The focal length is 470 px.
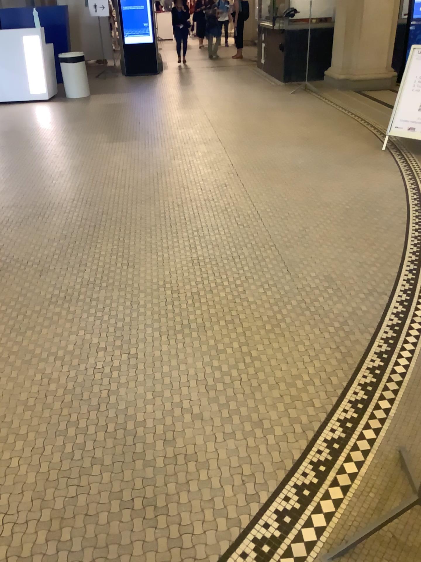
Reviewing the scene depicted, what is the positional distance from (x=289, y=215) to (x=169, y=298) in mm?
1436

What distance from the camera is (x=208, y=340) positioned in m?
2.37

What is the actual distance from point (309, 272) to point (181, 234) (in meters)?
1.02

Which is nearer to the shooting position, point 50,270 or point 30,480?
point 30,480

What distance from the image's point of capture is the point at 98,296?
2.76 metres

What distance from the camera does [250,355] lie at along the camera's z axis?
2.26m

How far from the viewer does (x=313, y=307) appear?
259 centimetres

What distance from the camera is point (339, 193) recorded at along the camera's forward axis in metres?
4.04

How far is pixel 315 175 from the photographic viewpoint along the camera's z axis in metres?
4.45

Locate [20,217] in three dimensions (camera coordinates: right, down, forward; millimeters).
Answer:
(-1567, -475, 3840)

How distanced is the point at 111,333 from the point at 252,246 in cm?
126

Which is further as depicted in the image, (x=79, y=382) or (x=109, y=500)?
(x=79, y=382)

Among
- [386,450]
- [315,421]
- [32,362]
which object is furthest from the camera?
[32,362]

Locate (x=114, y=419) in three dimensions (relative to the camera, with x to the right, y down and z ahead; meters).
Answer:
(-0.40, 0.60, 1.94)

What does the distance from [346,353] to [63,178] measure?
11.4ft

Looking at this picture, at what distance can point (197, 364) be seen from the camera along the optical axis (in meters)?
2.22

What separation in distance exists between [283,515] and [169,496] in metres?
0.40

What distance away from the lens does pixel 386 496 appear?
1556 mm

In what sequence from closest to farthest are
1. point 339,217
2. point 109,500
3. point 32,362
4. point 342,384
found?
point 109,500 < point 342,384 < point 32,362 < point 339,217

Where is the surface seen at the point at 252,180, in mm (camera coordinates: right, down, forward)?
(403, -897, 4402)

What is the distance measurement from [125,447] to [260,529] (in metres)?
0.60

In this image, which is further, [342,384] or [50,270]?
[50,270]

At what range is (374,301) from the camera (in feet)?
8.63
